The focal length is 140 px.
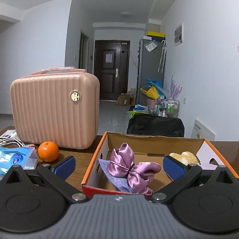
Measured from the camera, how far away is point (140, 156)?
41.5cm

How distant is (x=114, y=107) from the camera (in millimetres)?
3967

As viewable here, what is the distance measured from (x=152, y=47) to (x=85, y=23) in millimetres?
1994

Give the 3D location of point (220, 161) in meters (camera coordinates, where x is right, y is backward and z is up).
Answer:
(0.269, -0.279, -0.110)

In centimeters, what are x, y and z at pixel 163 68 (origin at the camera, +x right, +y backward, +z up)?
(93.9, -272.6, 110.5)

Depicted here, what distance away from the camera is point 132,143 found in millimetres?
415

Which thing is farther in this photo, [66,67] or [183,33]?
[183,33]

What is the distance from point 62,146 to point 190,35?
191.4 cm

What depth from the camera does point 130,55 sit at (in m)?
4.28

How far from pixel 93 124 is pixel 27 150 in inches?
8.39

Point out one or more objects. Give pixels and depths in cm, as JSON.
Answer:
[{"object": "pink satin scrunchie", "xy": [131, 167], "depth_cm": 25.6}, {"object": "lilac knit cloth", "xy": [105, 164], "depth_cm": 28.4}, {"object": "blue tissue pack", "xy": [10, 162], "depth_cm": 24.2}, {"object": "pink ribbed case", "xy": [54, 110], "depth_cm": 36.8}, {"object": "orange-rimmed cardboard box", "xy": [95, 156], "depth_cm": 28.4}]

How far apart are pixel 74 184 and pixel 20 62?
3205 millimetres

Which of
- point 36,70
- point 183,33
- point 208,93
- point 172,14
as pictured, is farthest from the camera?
point 36,70

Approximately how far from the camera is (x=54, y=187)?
0.06 meters

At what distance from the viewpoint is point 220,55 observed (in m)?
0.86

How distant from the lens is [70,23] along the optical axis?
2149 millimetres

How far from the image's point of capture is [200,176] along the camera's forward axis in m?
0.08

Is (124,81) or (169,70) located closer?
(169,70)
